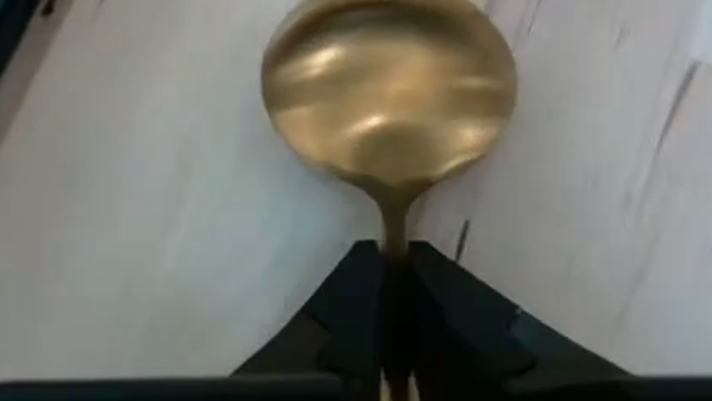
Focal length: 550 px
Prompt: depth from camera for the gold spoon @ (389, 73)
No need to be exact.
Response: approximately 9 centimeters

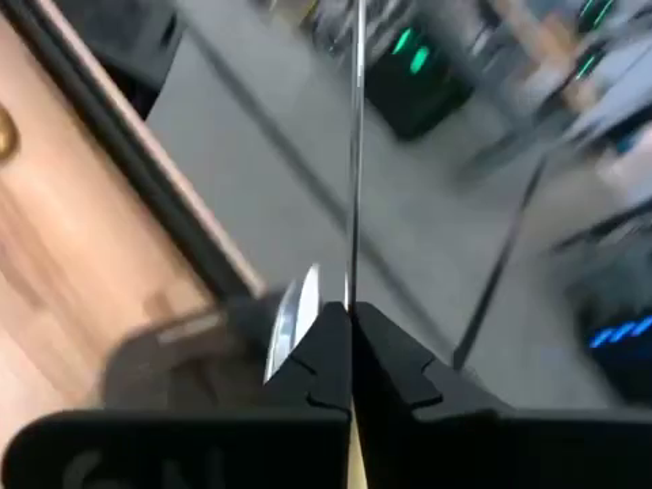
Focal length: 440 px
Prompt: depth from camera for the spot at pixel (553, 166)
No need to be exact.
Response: approximately 368 centimeters

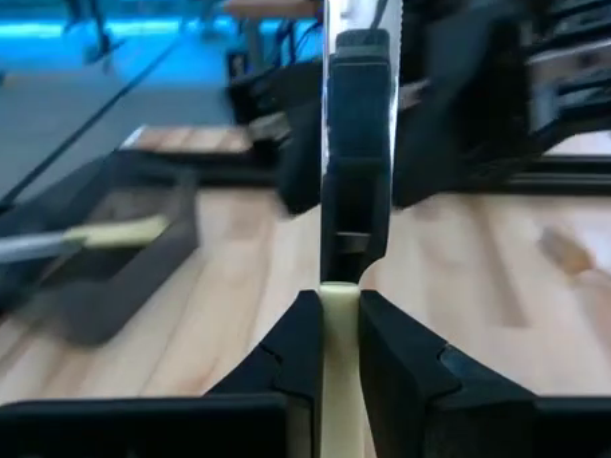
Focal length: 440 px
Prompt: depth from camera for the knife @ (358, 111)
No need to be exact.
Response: approximately 10 centimeters

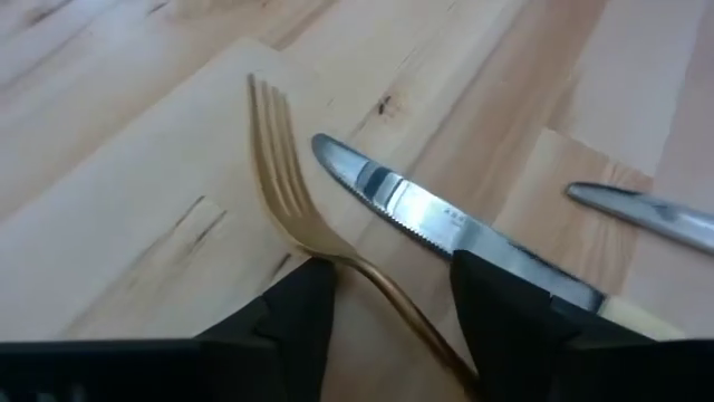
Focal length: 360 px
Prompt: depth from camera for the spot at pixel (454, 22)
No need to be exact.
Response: approximately 14 centimeters

